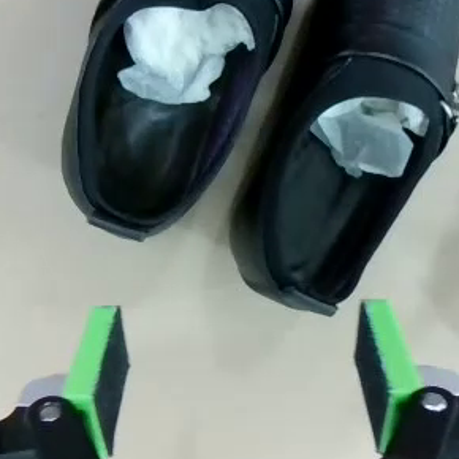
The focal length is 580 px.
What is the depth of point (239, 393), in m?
0.366
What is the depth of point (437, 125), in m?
0.251
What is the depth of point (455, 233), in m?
0.362
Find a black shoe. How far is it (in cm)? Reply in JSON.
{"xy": [383, 30], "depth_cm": 24.6}
